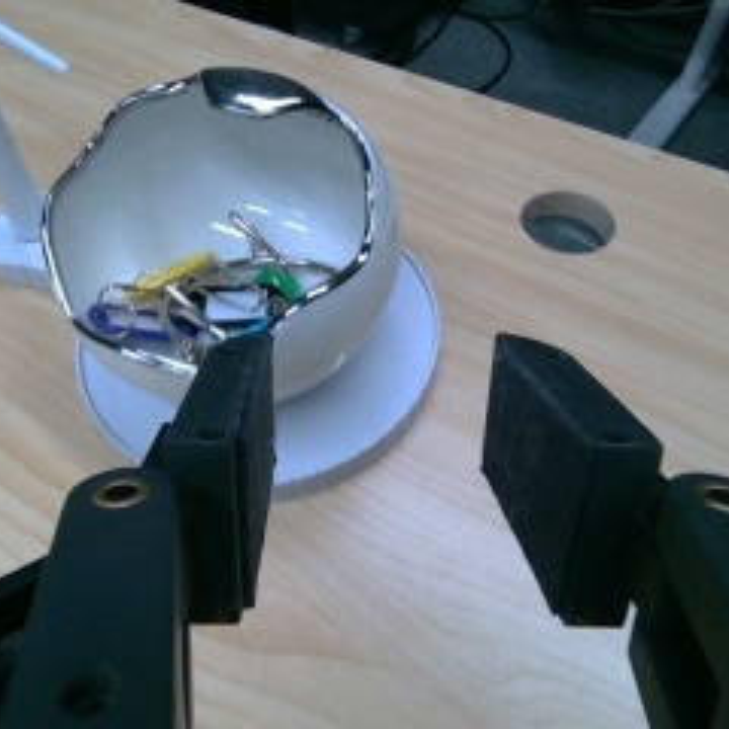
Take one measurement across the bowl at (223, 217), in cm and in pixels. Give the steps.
Actual size: about 13.3 cm
Opposite edges: (44, 233), (396, 233)
Apparent size = 396 - 44 = 352 px
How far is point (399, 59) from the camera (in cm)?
162.7
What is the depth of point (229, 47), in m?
0.482
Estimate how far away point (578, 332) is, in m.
0.314
